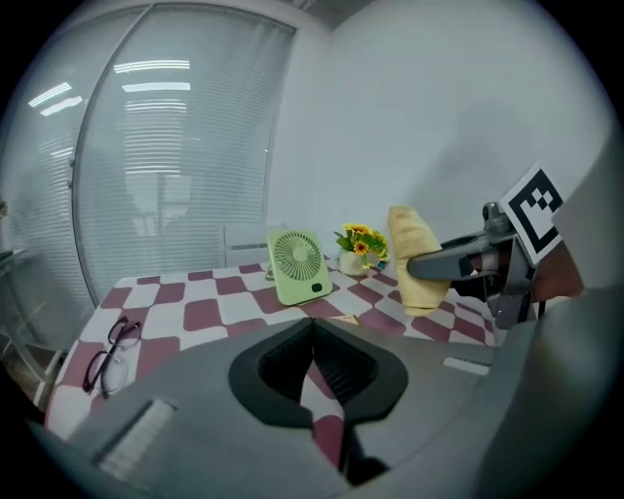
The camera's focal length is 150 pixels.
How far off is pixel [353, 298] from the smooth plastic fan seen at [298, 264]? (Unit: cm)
14.9 cm

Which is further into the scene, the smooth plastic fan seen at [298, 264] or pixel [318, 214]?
Pixel [318, 214]

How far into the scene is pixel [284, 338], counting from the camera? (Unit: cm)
7.4 cm

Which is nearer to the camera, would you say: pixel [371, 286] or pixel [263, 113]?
Pixel [371, 286]

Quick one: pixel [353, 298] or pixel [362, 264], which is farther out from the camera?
Pixel [362, 264]

